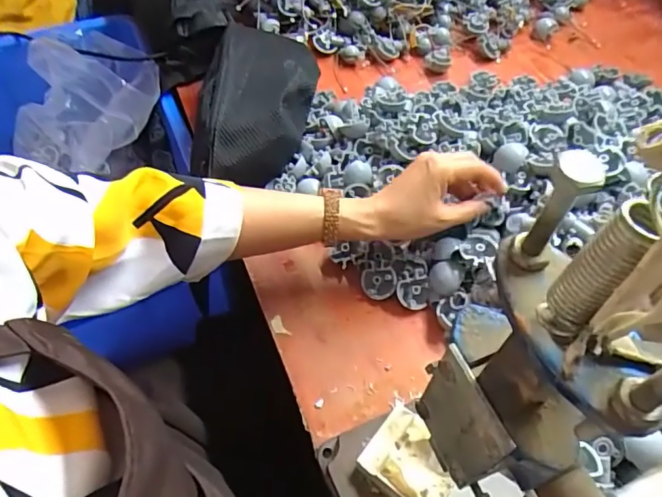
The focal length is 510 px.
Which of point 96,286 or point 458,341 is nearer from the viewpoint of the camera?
point 458,341

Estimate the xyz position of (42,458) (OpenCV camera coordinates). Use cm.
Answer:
(-15.2, 11.1, 26.8)

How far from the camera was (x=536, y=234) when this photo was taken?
0.570 ft

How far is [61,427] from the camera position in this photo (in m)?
0.282

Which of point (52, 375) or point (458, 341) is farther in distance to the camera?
point (52, 375)

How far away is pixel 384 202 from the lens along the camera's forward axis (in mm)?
472

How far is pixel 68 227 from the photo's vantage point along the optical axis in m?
0.367

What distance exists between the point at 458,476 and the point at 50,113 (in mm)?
880

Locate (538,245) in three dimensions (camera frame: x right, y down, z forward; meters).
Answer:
(0.072, -0.001, 0.176)

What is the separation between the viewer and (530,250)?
0.588 feet

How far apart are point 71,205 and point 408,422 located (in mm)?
306

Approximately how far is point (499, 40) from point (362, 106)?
0.271 meters

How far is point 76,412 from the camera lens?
0.288 metres

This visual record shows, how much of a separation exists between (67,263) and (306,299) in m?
0.232

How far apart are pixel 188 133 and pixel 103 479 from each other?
0.531 m

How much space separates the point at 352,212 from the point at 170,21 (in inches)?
19.81

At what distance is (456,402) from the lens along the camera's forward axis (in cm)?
25.1

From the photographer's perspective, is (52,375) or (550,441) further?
(52,375)

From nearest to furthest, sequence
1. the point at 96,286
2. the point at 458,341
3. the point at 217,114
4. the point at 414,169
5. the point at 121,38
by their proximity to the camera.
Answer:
the point at 458,341 < the point at 96,286 < the point at 414,169 < the point at 217,114 < the point at 121,38

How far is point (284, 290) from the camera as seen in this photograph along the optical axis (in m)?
0.540

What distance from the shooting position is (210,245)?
45.1 cm

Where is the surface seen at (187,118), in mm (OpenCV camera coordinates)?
(-206, -186, 728)

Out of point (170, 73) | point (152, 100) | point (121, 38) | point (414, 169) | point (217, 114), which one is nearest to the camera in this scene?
point (414, 169)
